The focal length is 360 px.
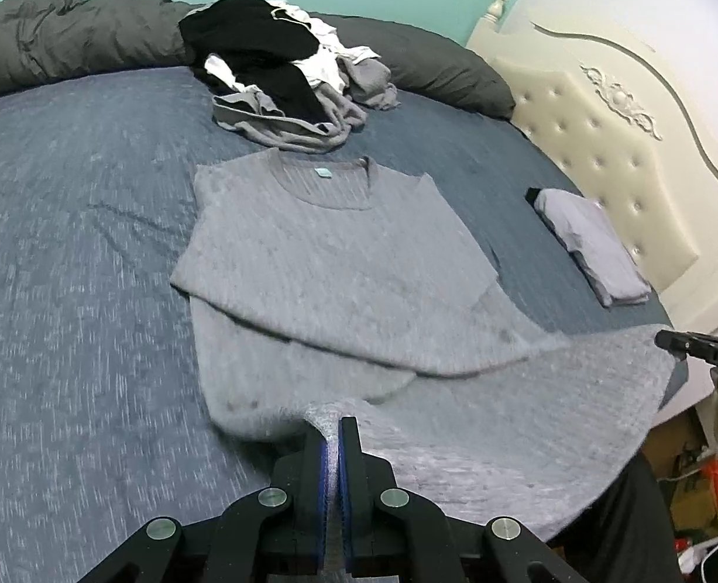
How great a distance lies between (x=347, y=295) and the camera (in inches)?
15.89

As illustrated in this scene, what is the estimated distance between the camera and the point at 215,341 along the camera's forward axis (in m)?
0.315

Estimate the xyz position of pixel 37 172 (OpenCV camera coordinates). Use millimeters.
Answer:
(-464, -196, 352)

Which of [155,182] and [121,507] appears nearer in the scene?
[121,507]

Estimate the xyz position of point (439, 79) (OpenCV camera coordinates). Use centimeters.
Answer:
(27.3, -69.6, 101.6)

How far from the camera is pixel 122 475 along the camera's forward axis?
0.208m

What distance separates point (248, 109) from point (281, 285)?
40.3 centimetres

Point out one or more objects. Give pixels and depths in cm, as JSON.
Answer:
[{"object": "bed", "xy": [37, 282], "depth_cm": 26.6}, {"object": "grey sweater", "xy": [329, 259], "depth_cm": 42.8}]

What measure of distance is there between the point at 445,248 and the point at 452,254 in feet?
0.047

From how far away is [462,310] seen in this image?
1.486 ft

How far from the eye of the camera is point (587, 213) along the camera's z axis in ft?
2.640

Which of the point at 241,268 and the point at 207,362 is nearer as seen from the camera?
the point at 207,362

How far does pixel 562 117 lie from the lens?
103.1cm

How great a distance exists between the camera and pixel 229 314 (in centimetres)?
33.6

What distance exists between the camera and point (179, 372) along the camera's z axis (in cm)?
29.1

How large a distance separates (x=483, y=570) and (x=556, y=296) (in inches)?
25.80

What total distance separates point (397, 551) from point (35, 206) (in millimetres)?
527

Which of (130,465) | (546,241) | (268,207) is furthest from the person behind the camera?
(546,241)
